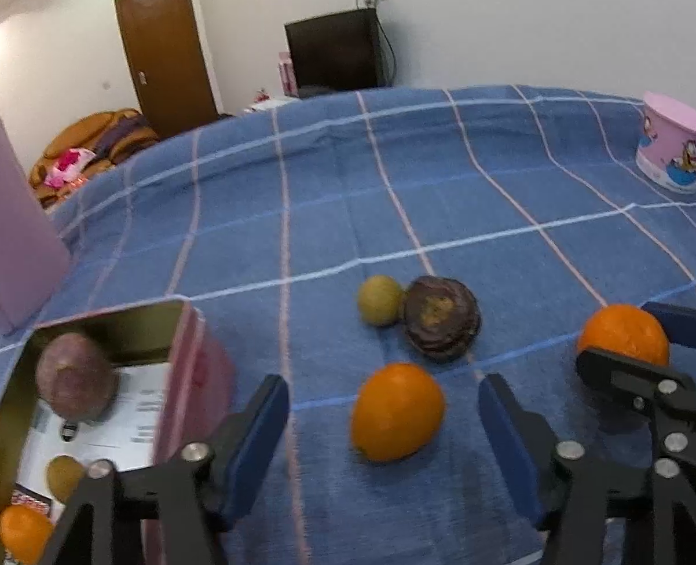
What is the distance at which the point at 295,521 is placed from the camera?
0.374 ft

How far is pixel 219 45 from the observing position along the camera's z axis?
9.652 feet

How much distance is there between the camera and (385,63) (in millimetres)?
1390

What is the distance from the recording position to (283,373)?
16.9 cm

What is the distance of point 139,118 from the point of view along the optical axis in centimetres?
270.1

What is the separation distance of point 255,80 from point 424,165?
3.022m

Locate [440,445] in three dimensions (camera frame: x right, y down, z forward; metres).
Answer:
(0.036, 0.066, 0.129)

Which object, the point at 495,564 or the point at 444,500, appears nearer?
the point at 495,564

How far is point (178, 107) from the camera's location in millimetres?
3409

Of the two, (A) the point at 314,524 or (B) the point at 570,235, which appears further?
(B) the point at 570,235

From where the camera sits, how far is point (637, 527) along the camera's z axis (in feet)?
0.146

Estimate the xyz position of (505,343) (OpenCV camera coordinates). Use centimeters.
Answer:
(7.7, 3.0, 16.0)

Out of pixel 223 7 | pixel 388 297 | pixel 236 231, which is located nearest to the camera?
pixel 388 297

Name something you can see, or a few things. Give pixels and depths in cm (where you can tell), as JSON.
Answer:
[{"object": "purple fruit", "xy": [76, 378]}, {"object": "small yellow-green fruit", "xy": [380, 300], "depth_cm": 17.2}, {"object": "pink tin box", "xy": [186, 386], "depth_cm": 12.6}, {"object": "dark wrinkled fruit", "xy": [442, 317], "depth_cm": 15.3}]

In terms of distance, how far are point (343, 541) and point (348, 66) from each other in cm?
174.5

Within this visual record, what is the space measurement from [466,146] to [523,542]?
0.319 meters

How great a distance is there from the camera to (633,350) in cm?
10.6

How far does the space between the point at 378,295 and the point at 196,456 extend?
11.8 cm
